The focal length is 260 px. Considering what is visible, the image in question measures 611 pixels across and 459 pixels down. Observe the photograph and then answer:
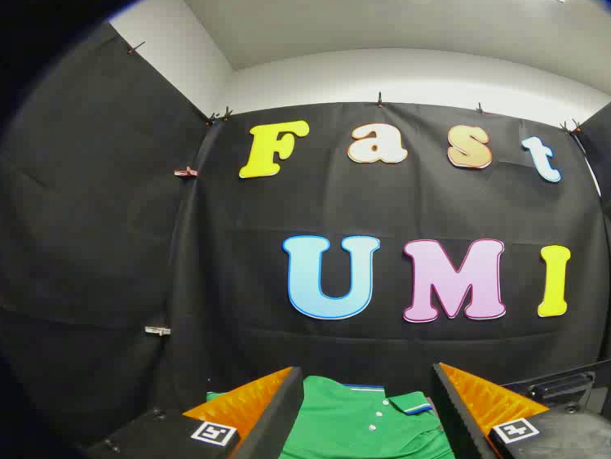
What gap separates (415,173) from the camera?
90.8 centimetres

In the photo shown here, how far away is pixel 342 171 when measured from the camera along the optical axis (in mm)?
975

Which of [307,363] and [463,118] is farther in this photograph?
[463,118]

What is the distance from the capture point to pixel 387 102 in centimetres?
104.7

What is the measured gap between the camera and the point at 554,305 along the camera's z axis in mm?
605

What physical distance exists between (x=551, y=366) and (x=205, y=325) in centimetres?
140.8

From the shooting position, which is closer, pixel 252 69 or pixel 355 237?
pixel 355 237

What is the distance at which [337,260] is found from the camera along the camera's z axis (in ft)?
2.895

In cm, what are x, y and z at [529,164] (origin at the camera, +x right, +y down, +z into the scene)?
(93.4, -36.3, 80.1)

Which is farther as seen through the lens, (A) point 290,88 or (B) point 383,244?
(A) point 290,88

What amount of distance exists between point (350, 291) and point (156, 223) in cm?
80.8

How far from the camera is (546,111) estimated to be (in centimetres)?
86.5

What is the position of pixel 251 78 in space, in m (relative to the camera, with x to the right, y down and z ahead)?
(-0.399, -1.046, 1.328)

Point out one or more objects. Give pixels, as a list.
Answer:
- folded green polo shirt (362,450)

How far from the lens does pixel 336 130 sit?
3.415 ft

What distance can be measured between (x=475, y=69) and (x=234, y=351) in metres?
2.066

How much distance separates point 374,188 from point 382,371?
0.747 meters

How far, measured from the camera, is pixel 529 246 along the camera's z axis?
2.334ft
